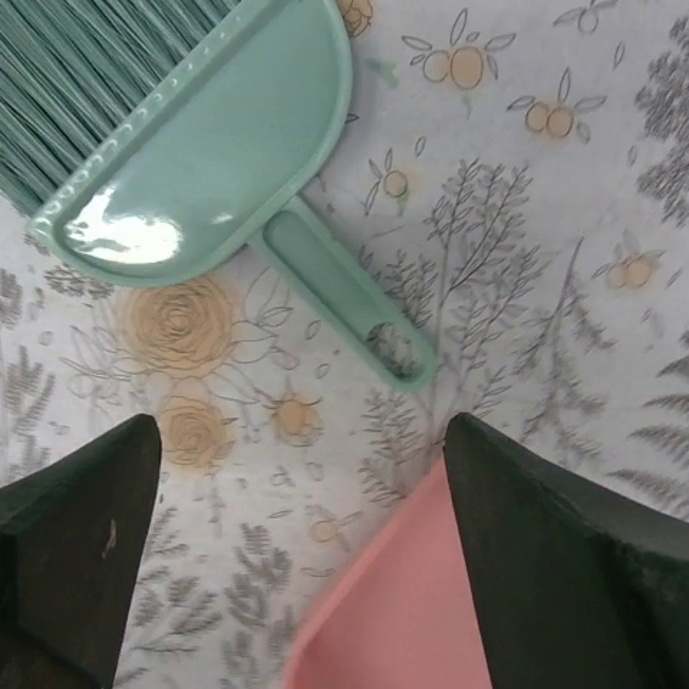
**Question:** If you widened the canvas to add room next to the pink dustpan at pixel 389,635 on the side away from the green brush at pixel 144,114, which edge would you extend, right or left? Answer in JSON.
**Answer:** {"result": "right"}

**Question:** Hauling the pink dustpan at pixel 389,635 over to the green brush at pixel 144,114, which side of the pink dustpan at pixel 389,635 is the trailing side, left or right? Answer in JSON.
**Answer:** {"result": "right"}

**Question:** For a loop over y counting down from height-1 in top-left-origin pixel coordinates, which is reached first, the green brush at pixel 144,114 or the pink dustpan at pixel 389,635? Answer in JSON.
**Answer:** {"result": "the pink dustpan"}

